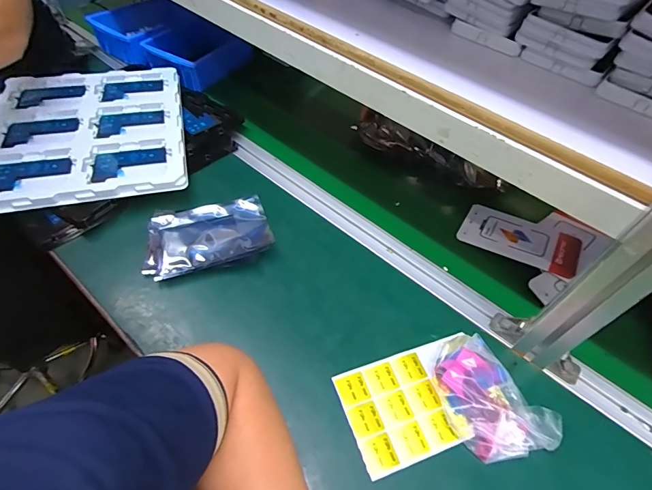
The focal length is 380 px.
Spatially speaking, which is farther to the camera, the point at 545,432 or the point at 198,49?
the point at 198,49

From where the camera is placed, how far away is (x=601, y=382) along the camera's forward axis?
43.8cm

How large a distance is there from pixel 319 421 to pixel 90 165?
1.491 feet

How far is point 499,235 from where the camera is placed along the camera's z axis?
55.5 cm

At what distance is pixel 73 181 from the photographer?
1.674ft

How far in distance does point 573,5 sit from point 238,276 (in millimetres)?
466

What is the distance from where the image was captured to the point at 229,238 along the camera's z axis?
19.66 inches

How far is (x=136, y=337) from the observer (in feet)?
1.399

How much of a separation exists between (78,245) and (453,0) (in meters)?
0.554

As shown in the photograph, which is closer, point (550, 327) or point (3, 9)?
point (550, 327)

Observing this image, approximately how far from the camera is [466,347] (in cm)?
43.5

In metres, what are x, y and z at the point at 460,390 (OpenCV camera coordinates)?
(0.144, 0.155, 0.409)

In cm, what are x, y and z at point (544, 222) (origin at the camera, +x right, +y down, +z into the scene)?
(33.3, -3.5, 58.4)

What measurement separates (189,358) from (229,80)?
2.062 ft

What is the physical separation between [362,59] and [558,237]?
0.374 metres

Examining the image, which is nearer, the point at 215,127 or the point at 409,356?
the point at 409,356

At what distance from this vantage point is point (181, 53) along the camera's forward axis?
752 millimetres

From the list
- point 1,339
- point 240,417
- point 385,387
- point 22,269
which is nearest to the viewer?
point 240,417

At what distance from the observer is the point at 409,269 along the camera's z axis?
20.69 inches

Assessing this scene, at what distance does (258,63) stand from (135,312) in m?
0.578

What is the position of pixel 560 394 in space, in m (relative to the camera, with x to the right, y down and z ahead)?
(0.264, 0.169, 0.431)

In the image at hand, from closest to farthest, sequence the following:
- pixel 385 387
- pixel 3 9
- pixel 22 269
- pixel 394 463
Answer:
pixel 394 463
pixel 385 387
pixel 3 9
pixel 22 269

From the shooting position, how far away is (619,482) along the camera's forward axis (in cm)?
37.7
